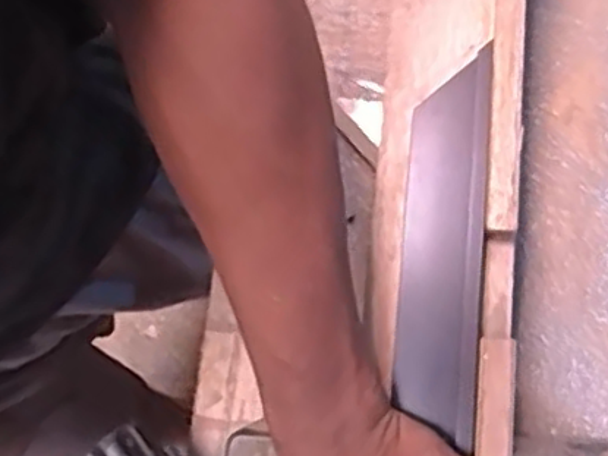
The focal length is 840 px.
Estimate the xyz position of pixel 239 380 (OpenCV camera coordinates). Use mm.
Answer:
(-39, 98, 575)

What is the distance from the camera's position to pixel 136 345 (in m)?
1.382

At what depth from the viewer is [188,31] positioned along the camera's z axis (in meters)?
0.329

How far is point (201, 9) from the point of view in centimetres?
32.6

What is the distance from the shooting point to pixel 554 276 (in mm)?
547

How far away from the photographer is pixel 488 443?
1.377 feet

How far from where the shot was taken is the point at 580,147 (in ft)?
1.836

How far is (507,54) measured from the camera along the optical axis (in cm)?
46.2

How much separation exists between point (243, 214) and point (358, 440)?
0.129 m

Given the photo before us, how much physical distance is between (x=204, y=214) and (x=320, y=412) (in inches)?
4.20

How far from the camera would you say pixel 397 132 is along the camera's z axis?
0.488m

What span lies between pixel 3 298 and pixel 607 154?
390 millimetres

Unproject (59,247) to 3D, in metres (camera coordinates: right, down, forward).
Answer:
(-0.143, 0.010, 0.546)

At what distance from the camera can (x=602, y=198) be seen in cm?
55.3

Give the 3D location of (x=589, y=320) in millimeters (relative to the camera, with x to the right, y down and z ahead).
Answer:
(188, 62, 538)
